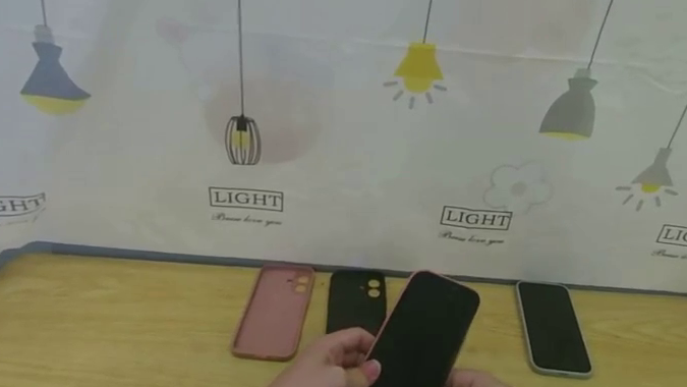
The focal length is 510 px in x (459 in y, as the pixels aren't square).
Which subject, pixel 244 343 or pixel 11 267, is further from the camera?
pixel 11 267

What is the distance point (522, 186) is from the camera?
0.622m

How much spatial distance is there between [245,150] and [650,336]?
22.56 inches

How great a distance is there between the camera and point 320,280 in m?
0.696

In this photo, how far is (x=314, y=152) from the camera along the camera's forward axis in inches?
24.23

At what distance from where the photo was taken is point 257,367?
592 millimetres

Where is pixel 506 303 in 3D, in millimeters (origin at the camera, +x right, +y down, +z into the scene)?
(218, 163, 676)

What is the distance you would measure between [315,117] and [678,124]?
42.4cm

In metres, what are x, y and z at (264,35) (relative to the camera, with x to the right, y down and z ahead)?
(-0.082, -0.183, 0.534)

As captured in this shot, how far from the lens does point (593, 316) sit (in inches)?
25.83

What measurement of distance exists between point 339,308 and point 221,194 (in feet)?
0.715

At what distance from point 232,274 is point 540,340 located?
17.14 inches

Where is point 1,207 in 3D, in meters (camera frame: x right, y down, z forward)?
(-0.396, 0.016, 0.638)

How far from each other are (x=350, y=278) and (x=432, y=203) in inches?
6.43

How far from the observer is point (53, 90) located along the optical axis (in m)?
0.557

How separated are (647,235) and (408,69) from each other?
0.409 m

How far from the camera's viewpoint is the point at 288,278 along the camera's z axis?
699 millimetres

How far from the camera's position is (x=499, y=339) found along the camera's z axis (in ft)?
2.073

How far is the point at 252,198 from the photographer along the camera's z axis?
65.7 centimetres
